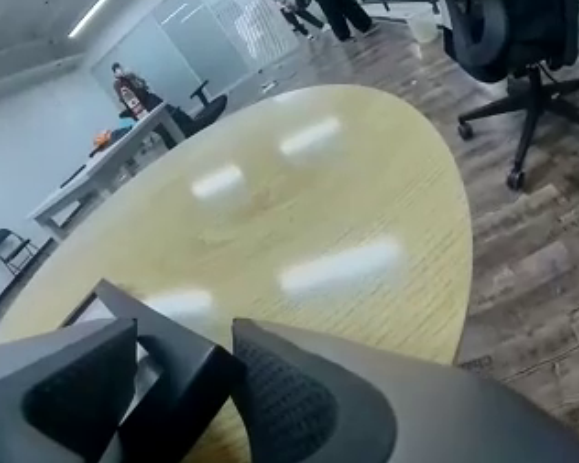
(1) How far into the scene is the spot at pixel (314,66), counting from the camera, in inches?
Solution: 130.2in
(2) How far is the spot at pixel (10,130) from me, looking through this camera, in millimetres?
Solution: 2845mm
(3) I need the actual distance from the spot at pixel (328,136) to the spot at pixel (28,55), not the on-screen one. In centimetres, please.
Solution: 618.5cm
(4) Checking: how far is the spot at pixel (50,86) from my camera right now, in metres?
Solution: 3.694m
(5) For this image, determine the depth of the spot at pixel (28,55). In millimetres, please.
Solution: 2870mm
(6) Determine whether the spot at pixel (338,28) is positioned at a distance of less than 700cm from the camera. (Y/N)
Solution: Y
